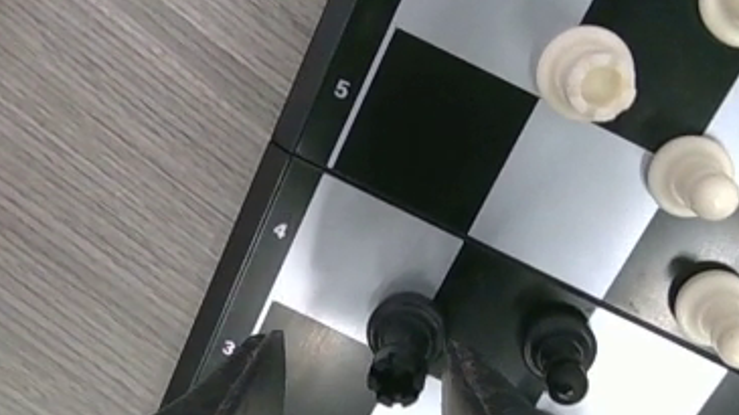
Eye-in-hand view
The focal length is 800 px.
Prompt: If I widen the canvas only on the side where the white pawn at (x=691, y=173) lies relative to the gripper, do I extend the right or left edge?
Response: right

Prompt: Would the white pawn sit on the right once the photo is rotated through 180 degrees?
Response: no

